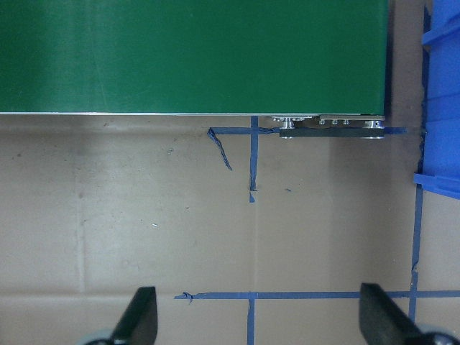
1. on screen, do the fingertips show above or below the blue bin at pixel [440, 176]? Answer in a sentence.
In the 2D image, the fingertips are below the blue bin at pixel [440, 176].
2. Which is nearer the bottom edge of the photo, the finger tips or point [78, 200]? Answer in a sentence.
The finger tips are nearer the bottom of the photo than point [78, 200].
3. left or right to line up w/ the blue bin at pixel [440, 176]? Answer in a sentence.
I'm going with right.
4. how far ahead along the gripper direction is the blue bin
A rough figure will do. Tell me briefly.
Something like 26 cm.
